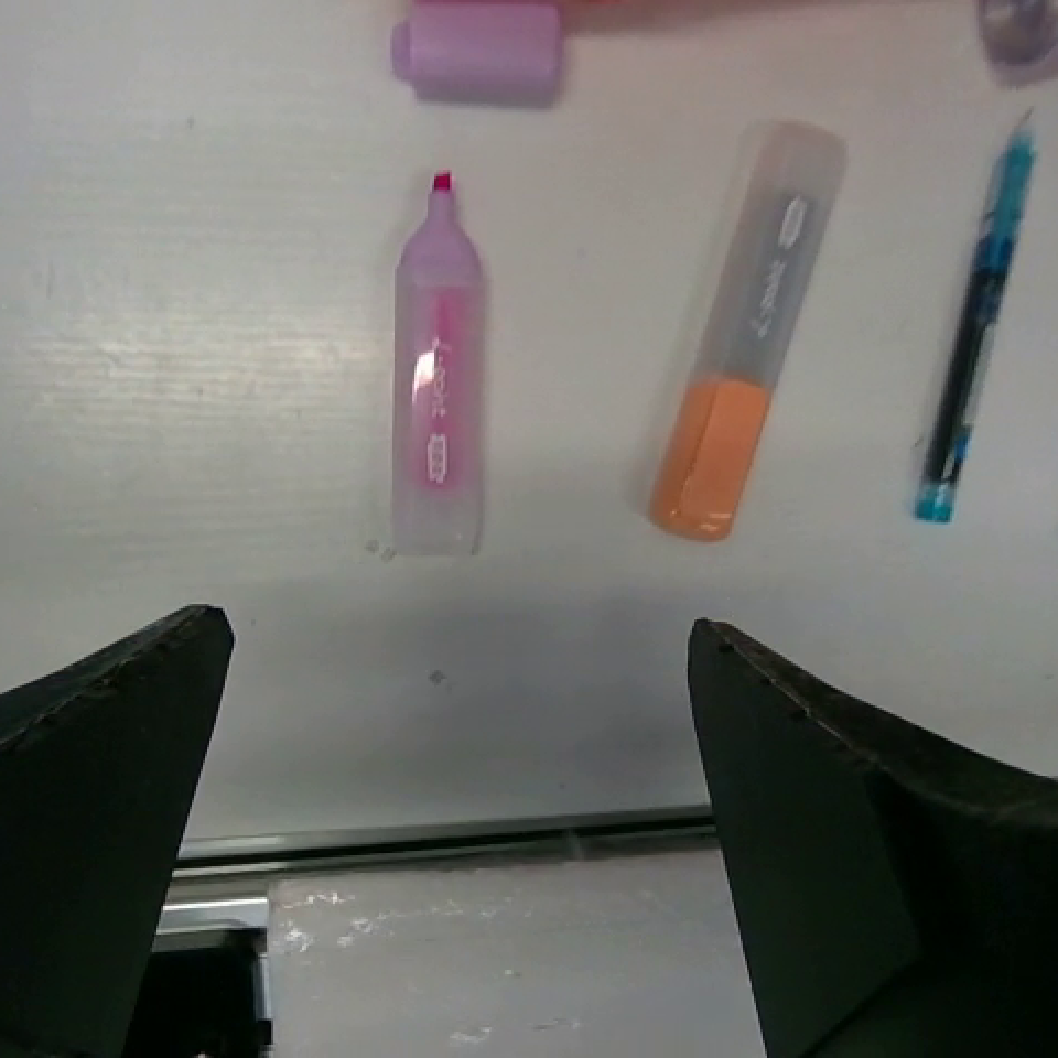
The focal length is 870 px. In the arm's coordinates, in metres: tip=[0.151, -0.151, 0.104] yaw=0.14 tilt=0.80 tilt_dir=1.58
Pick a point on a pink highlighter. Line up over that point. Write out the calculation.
Pink highlighter: at (439, 270)
Where the gripper would land: (420, 564)
Error right in the picture ≈ 0.006 m
Error up in the picture ≈ 0.082 m
Picture right, in the arm's axes = (cos(yaw), sin(yaw)) = (cos(0.14), sin(0.14)) = (0.990, 0.140)
Picture up, in the arm's axes = (-sin(yaw), cos(yaw)) = (-0.140, 0.990)
Move = error right × picture right + error up × picture up = 0.006 × (0.990, 0.140) + 0.082 × (-0.140, 0.990) = (-0.006, 0.082) m
Target = tip + move = (0.151, -0.151) + (-0.006, 0.082) = (0.145, -0.069) m
Length of the move = √((-0.006)² + 0.082²) = 0.082 m
Already lined up (within 0.02 m)? 0.082 ≥ 0.02, so no
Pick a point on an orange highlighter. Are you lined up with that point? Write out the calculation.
Orange highlighter: at (792, 186)
Where the gripper would land: (420, 564)
Error right in the picture ≈ 0.103 m
Error up in the picture ≈ 0.107 m
Picture right, in the arm's axes = (cos(yaw), sin(yaw)) = (cos(0.14), sin(0.14)) = (0.990, 0.140)
Picture up, in the arm's axes = (-sin(yaw), cos(yaw)) = (-0.140, 0.990)
Move = error right × picture right + error up × picture up = 0.103 × (0.990, 0.140) + 0.107 × (-0.140, 0.990) = (0.087, 0.120) m
Target = tip + move = (0.151, -0.151) + (0.087, 0.120) = (0.238, -0.031) m
Length of the move = √(0.087² + 0.120²) = 0.148 m
Lined up (within 0.02 m)? 0.148 ≥ 0.02, so no
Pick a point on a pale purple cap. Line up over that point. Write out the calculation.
Pale purple cap: at (459, 49)
Where the gripper would land: (420, 564)
Error right in the picture ≈ 0.009 m
Error up in the picture ≈ 0.135 m
Picture right, in the arm's axes = (cos(yaw), sin(yaw)) = (cos(0.14), sin(0.14)) = (0.990, 0.140)
Picture up, in the arm's axes = (-sin(yaw), cos(yaw)) = (-0.140, 0.990)
Move = error right × picture right + error up × picture up = 0.009 × (0.990, 0.140) + 0.135 × (-0.140, 0.990) = (-0.010, 0.135) m
Target = tip + move = (0.151, -0.151) + (-0.010, 0.135) = (0.141, -0.016) m
Length of the move = √((-0.010)² + 0.135²) = 0.135 m
Already lined up (within 0.02 m)? 0.135 ≥ 0.02, so no
